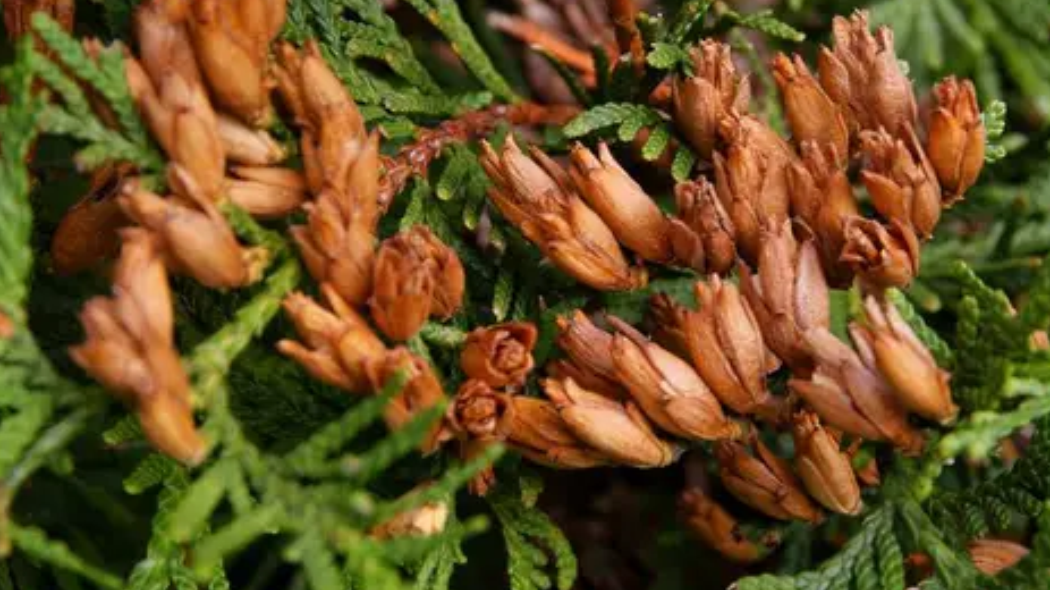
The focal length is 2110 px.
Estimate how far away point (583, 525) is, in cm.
20.7
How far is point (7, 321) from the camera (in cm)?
14.8
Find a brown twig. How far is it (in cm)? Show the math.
Pixel: (463, 135)
Edge pixels: (384, 171), (577, 105)
Size in pixels = √((577 - 384)² + (171 - 105)²) = 204 px
Actual size ≈ 1.7 cm
Distance from the camera = focal length × actual size / size in pixels = 2110 × 1.7 / 204 = 17.6 cm
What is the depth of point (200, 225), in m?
0.15
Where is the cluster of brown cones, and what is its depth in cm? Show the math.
Pixel: (776, 277)
Edge pixels: (599, 464), (908, 82)
Size in pixels = √((908 - 599)² + (464 - 82)²) = 491 px
Actual size ≈ 3.8 cm
Distance from the camera = focal length × actual size / size in pixels = 2110 × 3.8 / 491 = 16.3 cm
